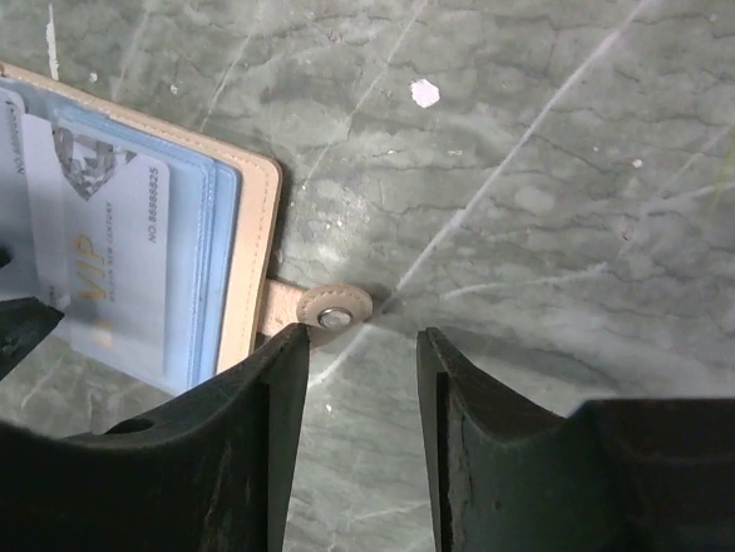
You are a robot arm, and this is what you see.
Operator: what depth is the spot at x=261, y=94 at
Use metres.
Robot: 0.140 metres
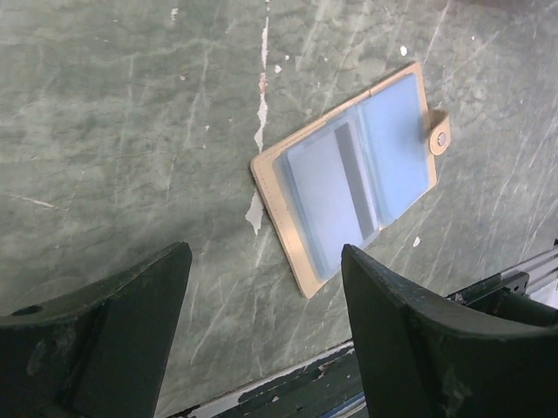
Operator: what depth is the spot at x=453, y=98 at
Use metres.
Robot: 0.292 metres
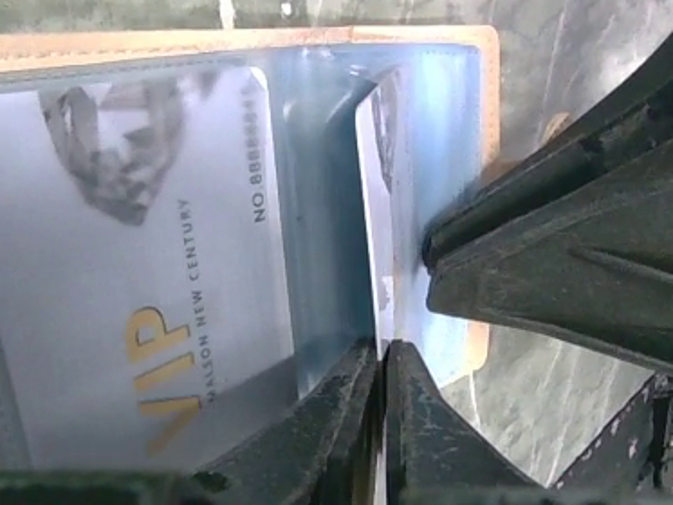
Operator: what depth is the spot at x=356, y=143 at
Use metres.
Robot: 0.158 metres
